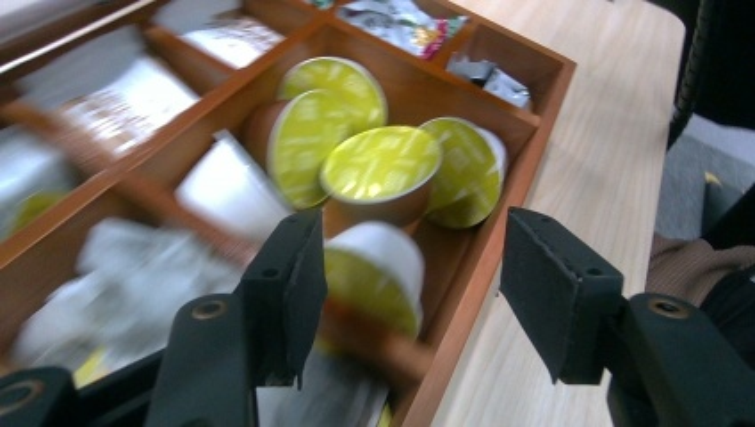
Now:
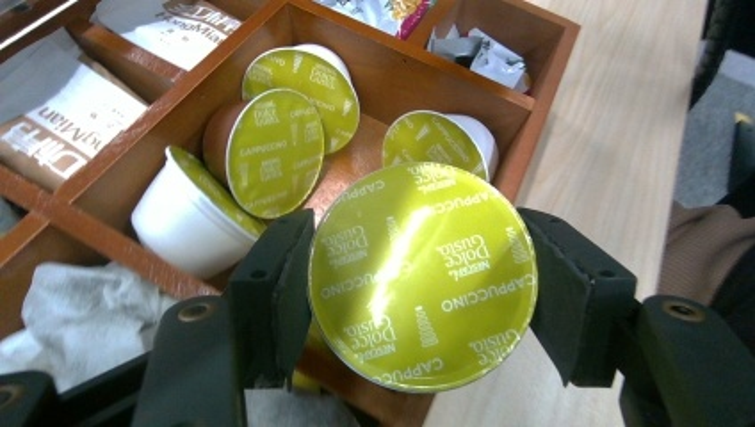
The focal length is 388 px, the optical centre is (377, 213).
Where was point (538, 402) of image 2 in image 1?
[539, 393]
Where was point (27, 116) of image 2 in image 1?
[90, 96]
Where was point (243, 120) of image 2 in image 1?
[287, 112]
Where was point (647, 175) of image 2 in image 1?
[633, 199]
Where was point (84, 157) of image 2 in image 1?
[140, 135]
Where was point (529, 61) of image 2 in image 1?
[532, 91]
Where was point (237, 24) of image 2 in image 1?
[278, 37]
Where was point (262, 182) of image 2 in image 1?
[297, 171]
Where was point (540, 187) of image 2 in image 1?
[539, 202]
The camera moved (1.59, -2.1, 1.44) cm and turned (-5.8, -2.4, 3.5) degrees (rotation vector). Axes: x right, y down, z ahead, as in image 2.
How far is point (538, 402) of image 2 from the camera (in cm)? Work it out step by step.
Same point in image 1: (539, 393)
Lens distortion: small
With the camera's turn undone = (539, 393) rotated by (5.8, 2.4, -3.5) degrees = (561, 340)
Shift in y = 340 - 402 = -62 px
Pixels from centre = 340 - 213 = 127 px
Depth = (focal length * move down - pixels from centre * move ahead) / shift = (388 * (-2.1) - 127 * 1.44) / (-62) = (-814.8 - 182.88) / (-62) = -997.68 / (-62) = 16.1 cm
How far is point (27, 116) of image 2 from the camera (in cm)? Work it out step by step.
Same point in image 1: (90, 96)
Lens distortion: small
With the camera's turn undone = (90, 96) rotated by (5.8, 2.4, -3.5) degrees = (98, 74)
Shift in x = 98 - 27 = 71 px
Pixels from centre = 98 - 377 = -279 px
Depth = (focal length * move right - pixels from centre * move ahead) / shift = (388 * 1.59 - (-279) * 1.44) / 71 = (616.92 - (-401.76)) / 71 = 1018.68 / 71 = 14.3 cm
